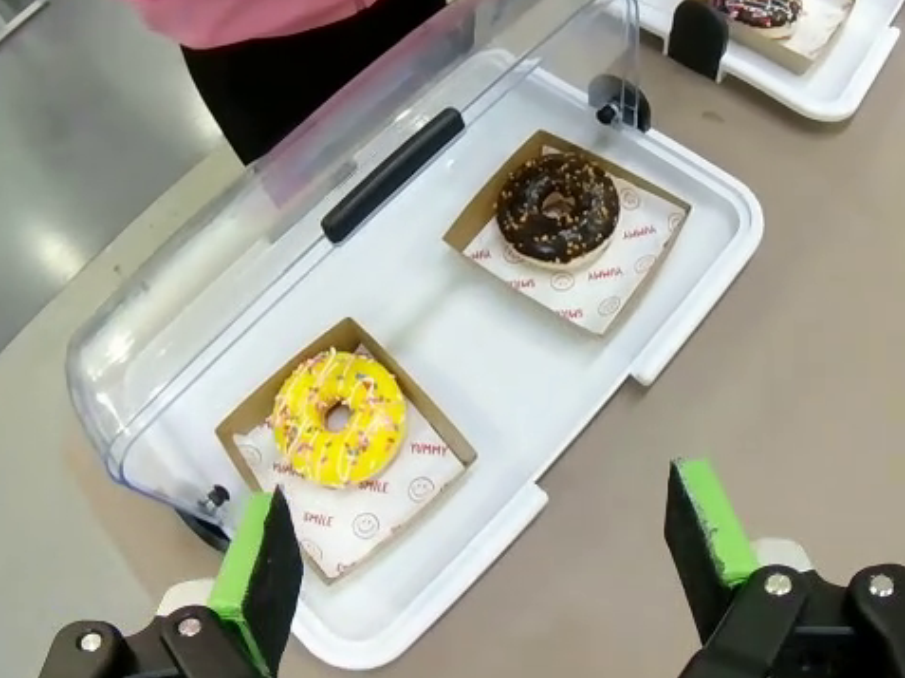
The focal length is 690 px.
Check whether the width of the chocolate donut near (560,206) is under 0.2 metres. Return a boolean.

true

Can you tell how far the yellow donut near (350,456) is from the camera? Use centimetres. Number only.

43.7

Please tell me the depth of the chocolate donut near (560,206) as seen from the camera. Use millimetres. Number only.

519

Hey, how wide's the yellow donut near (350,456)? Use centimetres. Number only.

9.3

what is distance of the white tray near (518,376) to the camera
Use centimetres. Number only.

48.1

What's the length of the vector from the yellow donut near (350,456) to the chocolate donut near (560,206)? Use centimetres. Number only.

24.2

